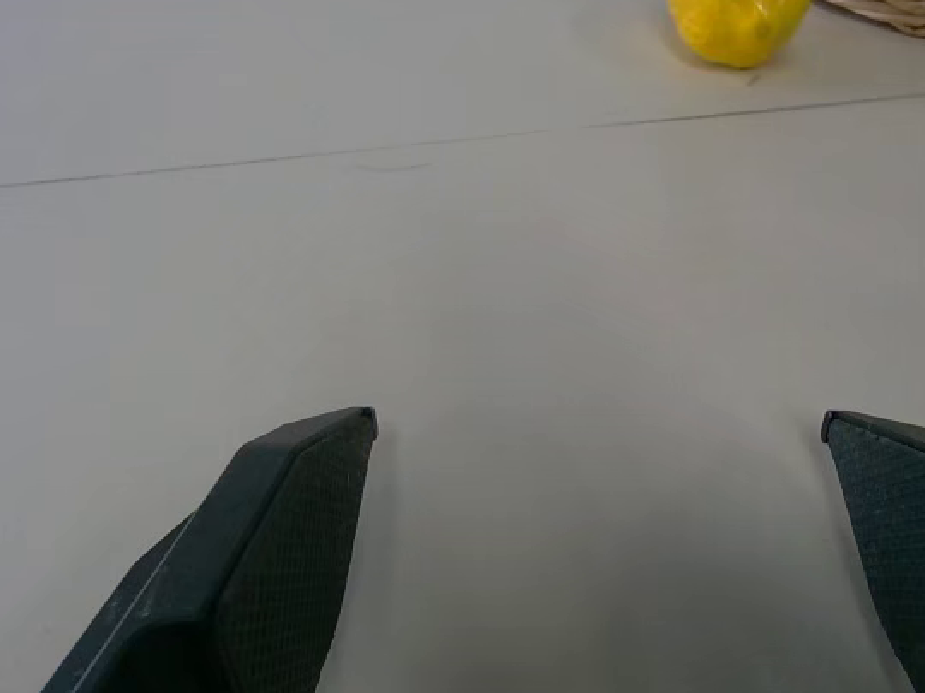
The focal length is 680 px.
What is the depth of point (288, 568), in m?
0.069
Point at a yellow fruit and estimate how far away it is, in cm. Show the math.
Position in the image: (737, 5)
Edges: (672, 17), (802, 17)
Size in the image = 802 - 672 = 130 px
Physical size ≈ 4.4 cm
Distance from the camera = focal length * physical size / size in the image = 680 * 4.4 / 130 = 23.0 cm
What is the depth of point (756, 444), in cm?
11.7
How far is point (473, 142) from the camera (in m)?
0.190
